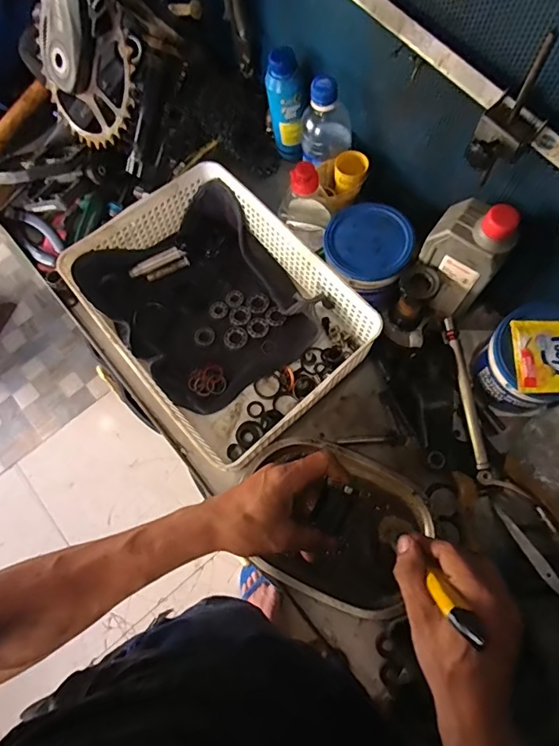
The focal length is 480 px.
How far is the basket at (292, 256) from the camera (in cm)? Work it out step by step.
Opposite edges: (123, 210), (305, 414)
Real span across the view ~ 33.5 cm
Span in the image = sqrt((305 - 123)**2 + (414 - 210)**2) = 273 px
Distance from the camera = focal length * real span / span in the image = 480 * 33.5 / 273 = 58.9 cm
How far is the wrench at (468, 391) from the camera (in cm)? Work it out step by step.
Opposite edges: (448, 317), (486, 484)
Real span across the view ~ 20.1 cm
Span in the image = sqrt((486 - 448)**2 + (484 - 317)**2) = 171 px
Distance from the camera = focal length * real span / span in the image = 480 * 20.1 / 171 = 56.4 cm
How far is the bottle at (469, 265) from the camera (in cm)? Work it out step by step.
Opposite edges: (514, 207), (435, 314)
Real span across the view ~ 14.7 cm
Span in the image = sqrt((514 - 435)**2 + (314 - 207)**2) = 133 px
Distance from the camera = focal length * real span / span in the image = 480 * 14.7 / 133 = 53.1 cm
